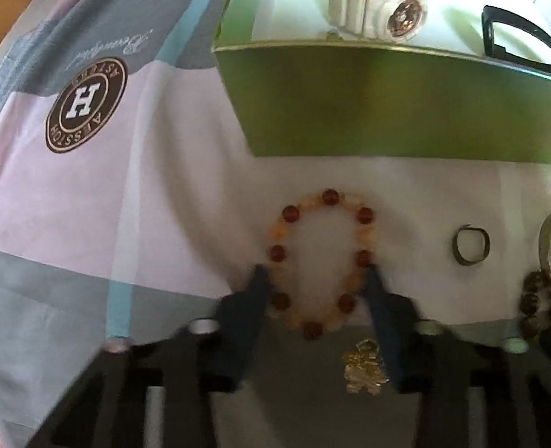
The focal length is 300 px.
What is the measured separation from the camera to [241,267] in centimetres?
13.0

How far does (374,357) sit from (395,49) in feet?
0.364

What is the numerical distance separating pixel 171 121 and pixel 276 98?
84mm

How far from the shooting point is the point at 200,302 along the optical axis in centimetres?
12.9

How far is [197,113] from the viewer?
0.499 ft

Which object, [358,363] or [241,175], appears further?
[241,175]

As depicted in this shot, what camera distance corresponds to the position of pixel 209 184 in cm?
14.1

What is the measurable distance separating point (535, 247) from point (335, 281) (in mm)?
112

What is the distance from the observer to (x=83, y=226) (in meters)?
0.146

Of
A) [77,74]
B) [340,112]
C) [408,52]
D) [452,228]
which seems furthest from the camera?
[77,74]

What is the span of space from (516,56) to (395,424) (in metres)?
0.235

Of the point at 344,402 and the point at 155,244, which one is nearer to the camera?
the point at 344,402

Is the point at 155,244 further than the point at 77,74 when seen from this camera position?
No

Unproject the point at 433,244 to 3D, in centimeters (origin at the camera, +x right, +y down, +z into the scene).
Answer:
(7.1, 1.1, 12.2)

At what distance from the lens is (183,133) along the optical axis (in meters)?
0.150

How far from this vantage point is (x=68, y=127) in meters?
0.167

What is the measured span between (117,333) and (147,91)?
14.0cm

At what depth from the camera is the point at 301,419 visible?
0.111 m

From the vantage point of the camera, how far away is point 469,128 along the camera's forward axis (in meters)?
0.100

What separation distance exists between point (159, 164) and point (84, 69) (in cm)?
13.7

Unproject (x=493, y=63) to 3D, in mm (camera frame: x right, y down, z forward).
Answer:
(65, -48, 61)

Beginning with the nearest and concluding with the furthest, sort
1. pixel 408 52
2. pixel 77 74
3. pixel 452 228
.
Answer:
pixel 408 52 → pixel 452 228 → pixel 77 74

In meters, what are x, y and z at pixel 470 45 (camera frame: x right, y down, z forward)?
(0.133, -0.123, 0.145)
